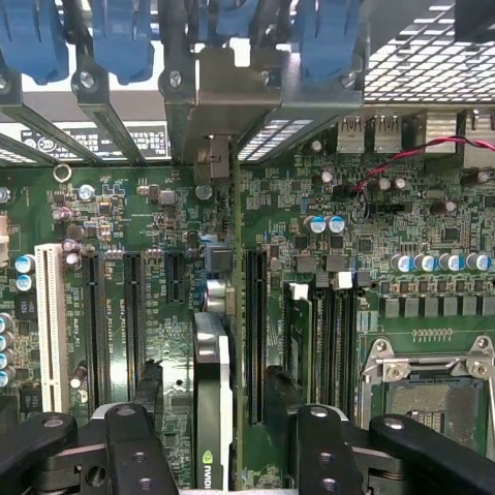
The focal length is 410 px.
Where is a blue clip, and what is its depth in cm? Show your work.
Pixel: (123, 40)
Opposite edges: (93, 42), (150, 39)
Size in the image = √((150 - 93)² + (42 - 39)²) = 57 px
True size ≈ 1.1 cm
Distance = focal length · true size / size in the image = 410 · 1.1 / 57 = 7.9 cm
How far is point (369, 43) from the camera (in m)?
0.10
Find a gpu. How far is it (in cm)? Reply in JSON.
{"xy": [211, 412], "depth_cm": 13.2}
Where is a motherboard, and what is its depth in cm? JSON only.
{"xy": [153, 237], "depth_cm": 20.6}
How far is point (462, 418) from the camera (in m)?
0.22
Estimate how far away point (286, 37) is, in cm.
9.2
